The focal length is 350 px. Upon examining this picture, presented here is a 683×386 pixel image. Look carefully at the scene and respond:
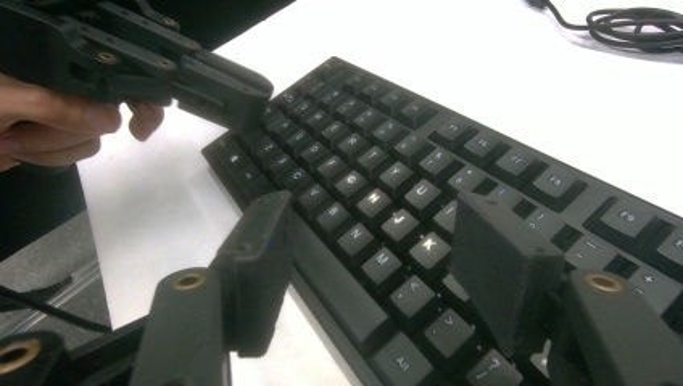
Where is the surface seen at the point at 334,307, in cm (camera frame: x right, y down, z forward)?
(-0.2, 4.8, 14.7)

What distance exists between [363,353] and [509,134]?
14.8 cm

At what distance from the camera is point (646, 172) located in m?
0.163

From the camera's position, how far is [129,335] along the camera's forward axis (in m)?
0.061

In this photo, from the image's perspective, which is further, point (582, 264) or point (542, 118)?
point (542, 118)

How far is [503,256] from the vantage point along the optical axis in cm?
7.6

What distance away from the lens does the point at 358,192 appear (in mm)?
179

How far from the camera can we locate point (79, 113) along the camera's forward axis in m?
0.162

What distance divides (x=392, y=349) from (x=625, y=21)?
24.6 cm

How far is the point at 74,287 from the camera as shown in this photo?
3.777 ft

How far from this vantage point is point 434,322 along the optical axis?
0.129 m

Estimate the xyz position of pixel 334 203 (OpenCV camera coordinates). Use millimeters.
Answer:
(-3, 5, 179)

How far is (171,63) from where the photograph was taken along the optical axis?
0.526 ft

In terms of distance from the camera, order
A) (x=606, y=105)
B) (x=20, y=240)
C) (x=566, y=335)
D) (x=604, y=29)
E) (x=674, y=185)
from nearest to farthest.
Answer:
(x=566, y=335)
(x=674, y=185)
(x=606, y=105)
(x=604, y=29)
(x=20, y=240)

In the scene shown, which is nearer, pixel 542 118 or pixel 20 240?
pixel 542 118

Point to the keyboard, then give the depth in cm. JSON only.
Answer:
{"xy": [379, 161], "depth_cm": 18.7}

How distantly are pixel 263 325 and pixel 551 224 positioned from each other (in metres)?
0.119

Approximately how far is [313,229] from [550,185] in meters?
0.110
